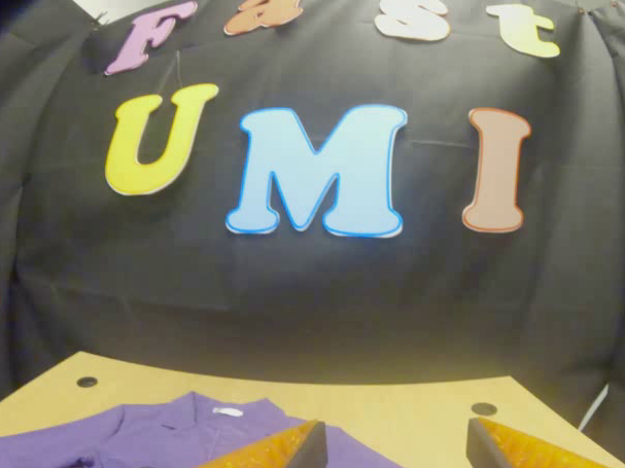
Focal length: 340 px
From this vantage point, how far off is the point at [281, 71]? Answer in metres. 0.706
Say whether the point at [176, 392] sits closer to the lens than the point at [184, 278] does. Yes.
Find the distance between the point at [124, 331] and the camera. Answer in metres. 0.702
Let me know the depth of the point at [439, 59]. Answer in metres. 0.658
How far into the scene is the point at [393, 366], counting from the camera? Answer in metres. 0.650
Is the gap between the camera and the point at [209, 276] smaller than 0.4 m? No.
what's the real distance the point at [184, 278] to the point at [124, 331]
Answer in metres. 0.250
How far is the point at [281, 71] located from the point at [209, 276]? Answer in metres. 0.549
